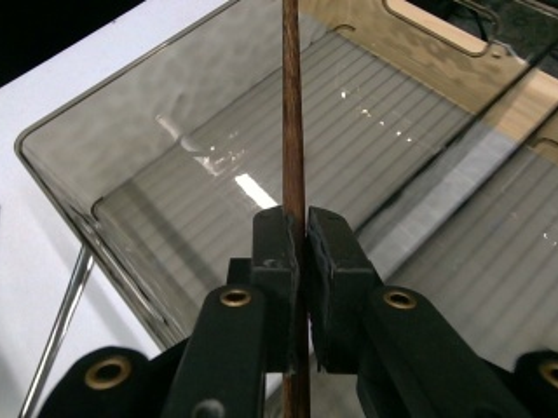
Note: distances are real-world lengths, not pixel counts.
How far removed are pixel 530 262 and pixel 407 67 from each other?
163mm

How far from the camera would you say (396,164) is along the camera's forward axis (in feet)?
0.84

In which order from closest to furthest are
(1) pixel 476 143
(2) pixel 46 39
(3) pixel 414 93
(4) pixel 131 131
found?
1. (4) pixel 131 131
2. (1) pixel 476 143
3. (3) pixel 414 93
4. (2) pixel 46 39

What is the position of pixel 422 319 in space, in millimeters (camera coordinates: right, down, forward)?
(24, 18, 64)

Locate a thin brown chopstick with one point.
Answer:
[290, 105]

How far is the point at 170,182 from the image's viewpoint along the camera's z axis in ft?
0.85

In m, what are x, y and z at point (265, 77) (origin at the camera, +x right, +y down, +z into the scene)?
(-0.011, -0.104, 0.299)

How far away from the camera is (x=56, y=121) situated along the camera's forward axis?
195 millimetres

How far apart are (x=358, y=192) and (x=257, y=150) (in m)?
0.07

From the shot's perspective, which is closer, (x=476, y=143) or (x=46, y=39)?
(x=476, y=143)

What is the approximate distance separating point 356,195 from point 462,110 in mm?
105

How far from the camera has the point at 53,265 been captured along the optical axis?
234mm

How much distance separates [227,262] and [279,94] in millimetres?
137

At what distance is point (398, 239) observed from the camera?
23.3cm

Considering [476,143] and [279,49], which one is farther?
[279,49]

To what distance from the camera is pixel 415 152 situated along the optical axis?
0.26m

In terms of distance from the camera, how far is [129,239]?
241 mm

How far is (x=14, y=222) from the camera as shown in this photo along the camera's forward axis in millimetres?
250
